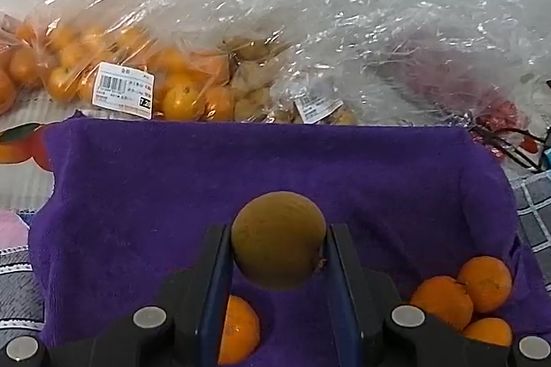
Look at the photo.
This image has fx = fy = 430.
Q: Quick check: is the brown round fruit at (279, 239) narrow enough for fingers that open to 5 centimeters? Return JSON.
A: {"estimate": true}
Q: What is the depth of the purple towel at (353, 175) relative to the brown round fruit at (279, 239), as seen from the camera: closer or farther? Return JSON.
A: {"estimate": "farther"}
